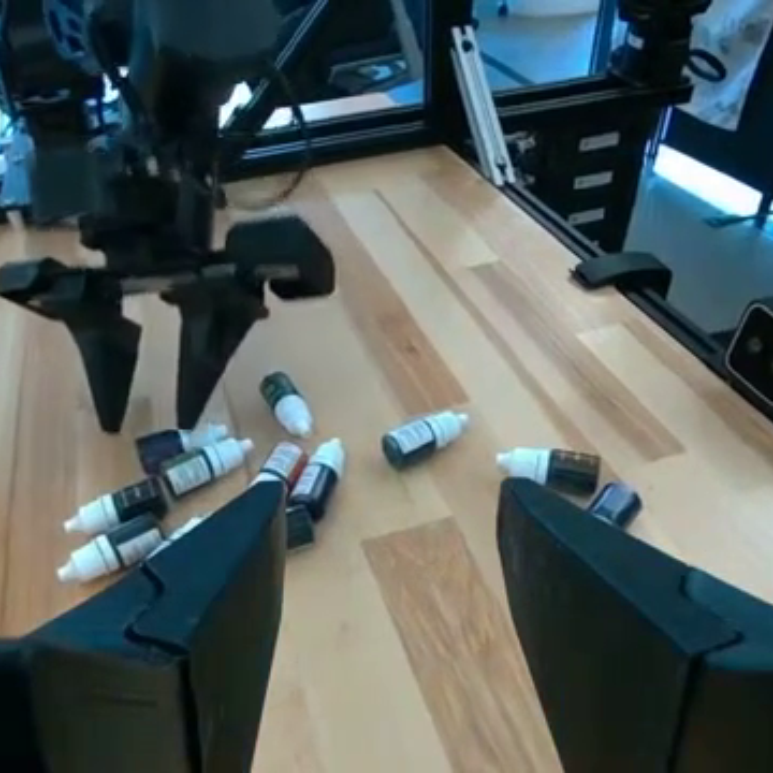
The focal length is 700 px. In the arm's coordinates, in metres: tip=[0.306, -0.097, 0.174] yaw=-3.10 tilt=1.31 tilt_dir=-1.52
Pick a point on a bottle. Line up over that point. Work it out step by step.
Bottle: at (417, 439)
Where the gripper would land: below the picture
Offset right in the picture: about 0.023 m
Offset up in the picture: about 0.197 m
Picture right, in the arm's axes = (cos(yaw), sin(yaw)) = (cos(-3.10), sin(-3.10)) = (-0.999, -0.042)
Picture up, in the arm's axes = (-sin(yaw), cos(yaw)) = (0.042, -0.999)
Move = offset right * picture right + offset up * picture up = 0.023 * (-0.999, -0.042) + 0.197 * (0.042, -0.999) = (-0.015, -0.198) m
Target = tip + move = (0.306, -0.097) + (-0.015, -0.198) = (0.291, -0.295) m
Distance to move = sqrt((-0.015)^2 + (-0.198)^2) = 0.199 m
Lined up already (within 0.02 m)? 0.199 >= 0.02, so no
